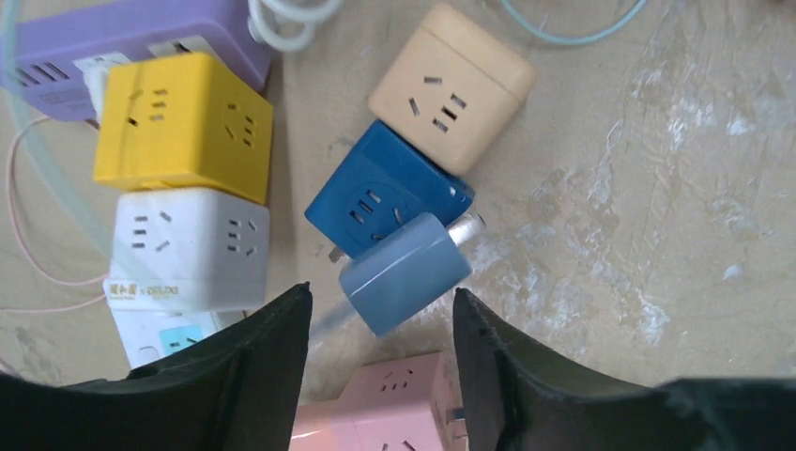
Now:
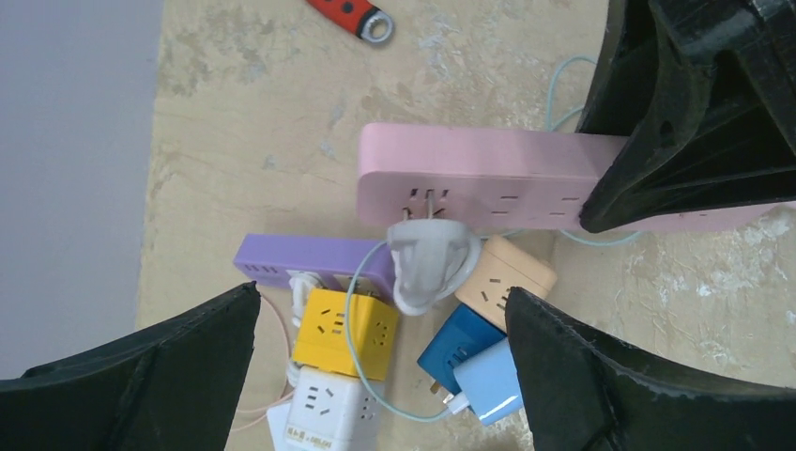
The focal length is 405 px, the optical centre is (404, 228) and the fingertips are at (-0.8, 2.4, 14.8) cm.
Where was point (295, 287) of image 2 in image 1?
[91, 83]
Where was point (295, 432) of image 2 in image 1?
[121, 289]
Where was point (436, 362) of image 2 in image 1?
[333, 212]
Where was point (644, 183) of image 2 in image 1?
out of view
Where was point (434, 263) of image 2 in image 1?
out of view
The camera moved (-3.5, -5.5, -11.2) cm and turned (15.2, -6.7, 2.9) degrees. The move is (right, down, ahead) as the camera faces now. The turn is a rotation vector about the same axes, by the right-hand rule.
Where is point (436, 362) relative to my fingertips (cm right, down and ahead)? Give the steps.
Same point in image 1: (333, 212)
Lens distortion: small
With the camera's turn undone = (333, 212) rotated by (-15.2, 6.7, -2.9) degrees = (382, 323)
Disparity in x = 382 − 436 = -54 px
Pixels from centre = 382 − 404 = -22 px
Depth = (focal length × move right − pixels from centre × move ahead) ÷ disparity = (405 × (-3.5) − (-22) × (-11.2)) ÷ (-54) = (-1417.5 − 246.4) ÷ (-54) = -1663.9 ÷ (-54) = 30.8 cm
Right of the camera = (x − centre x) × depth ÷ focal length = (436 − 404) × 30.8 ÷ 405 = 2.4 cm
Down from the camera = (y − centre y) × depth ÷ focal length = (362 − 228) × 30.8 ÷ 405 = 10.2 cm
From the fingertips = (right, down, depth) − fingertips = (2.4, 10.2, 30.8) − (-0.8, 2.4, 14.8) = (3.2, 7.8, 16.0) cm
Between the fingers? no
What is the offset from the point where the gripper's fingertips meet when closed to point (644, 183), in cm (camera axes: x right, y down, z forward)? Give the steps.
Same point in image 1: out of view, so can't triangulate
Estimated depth ≈ 15.3 cm
Right of the camera = (x − centre x) × depth ÷ focal length = (644 − 404) × 15.3 ÷ 405 = 9.1 cm
Down from the camera = (y − centre y) × depth ÷ focal length = (183 − 228) × 15.3 ÷ 405 = -1.7 cm
From the fingertips = (right, down, depth) − fingertips = (9.1, -1.7, 15.3) − (-0.8, 2.4, 14.8) = (9.9, -4.1, 0.5) cm
Between the fingers? no
